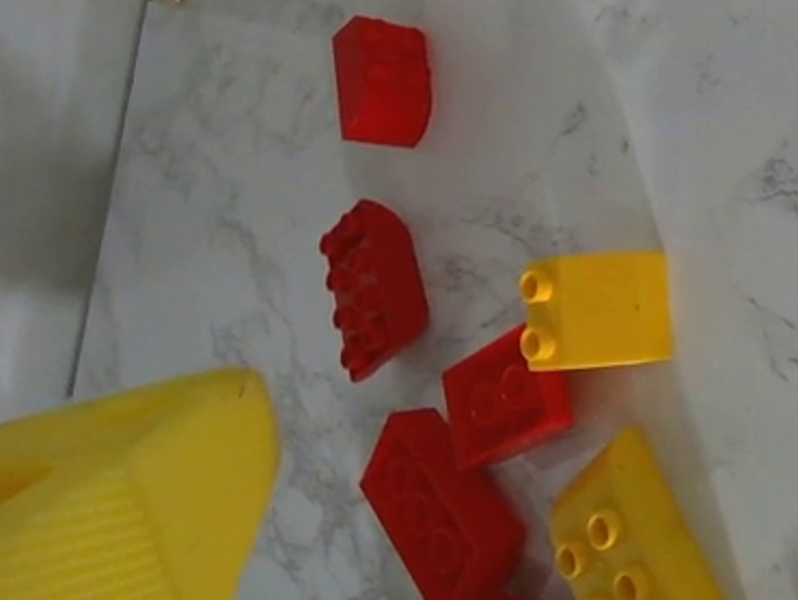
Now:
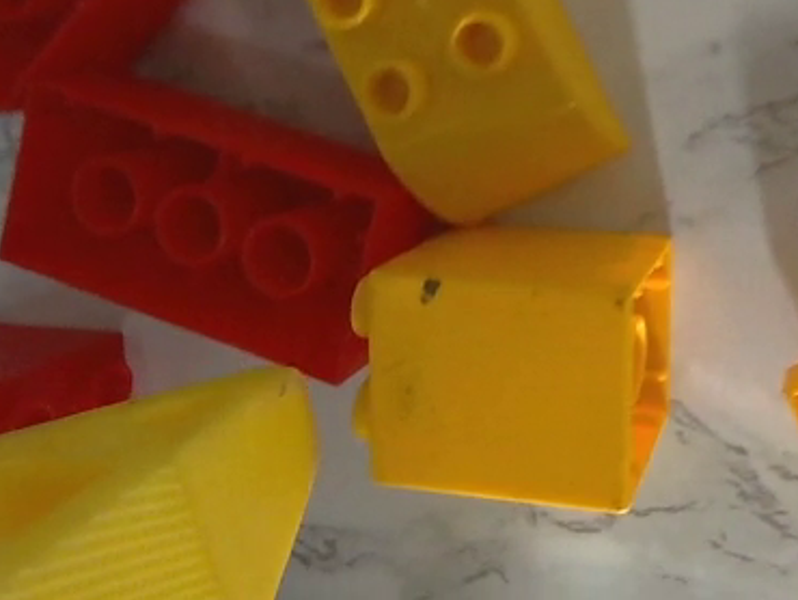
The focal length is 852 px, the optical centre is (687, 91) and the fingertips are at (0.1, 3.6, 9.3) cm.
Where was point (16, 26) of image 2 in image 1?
[444, 576]
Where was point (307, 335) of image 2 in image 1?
out of view
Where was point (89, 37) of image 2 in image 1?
[475, 581]
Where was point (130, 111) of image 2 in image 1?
out of view
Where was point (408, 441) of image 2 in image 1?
out of view
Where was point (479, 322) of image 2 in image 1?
out of view
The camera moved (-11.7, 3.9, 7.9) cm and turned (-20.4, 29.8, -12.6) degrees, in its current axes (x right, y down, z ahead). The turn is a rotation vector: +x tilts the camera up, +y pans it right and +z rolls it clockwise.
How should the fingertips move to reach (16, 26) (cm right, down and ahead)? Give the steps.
In image 1: (444, 576)
Lens distortion: small
Without the rotation = (444, 576) rotated by (20.4, -29.8, 12.6) degrees = (-203, 199)
Shift in x = -203 − 16 = -219 px
Pixels from centre = -203 − 687 = -890 px
Depth = (focal length × move right − pixels from centre × move ahead) ÷ shift = (852 × (-11.7) − (-890) × 7.9) ÷ (-219) = (-9968.4 − (-7031)) ÷ (-219) = -2937.4 ÷ (-219) = 13.4 cm
Right of the camera = (x − centre x) × depth ÷ focal length = (16 − 687) × 13.4 ÷ 852 = -10.6 cm
Down from the camera = (y − centre y) × depth ÷ focal length = (26 − 91) × 13.4 ÷ 852 = -1.0 cm
From the fingertips = (right, down, depth) − fingertips = (-10.6, -1.0, 13.4) − (0.1, 3.6, 9.3) = (-10.7, -4.6, 4.1) cm
Between the fingers? no
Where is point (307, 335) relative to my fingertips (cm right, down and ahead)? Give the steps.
In image 1: out of view, so can't triangulate
Depth by eye ≈ 13.1 cm
Right of the camera = (x − centre x) × depth ÷ focal length = (307 − 687) × 13.1 ÷ 852 = -5.8 cm
Down from the camera = (y − centre y) × depth ÷ focal length = (335 − 91) × 13.1 ÷ 852 = 3.8 cm
From the fingertips = (right, down, depth) − fingertips = (-5.8, 3.8, 13.1) − (0.1, 3.6, 9.3) = (-5.9, 0.2, 3.8) cm
Between the fingers? no
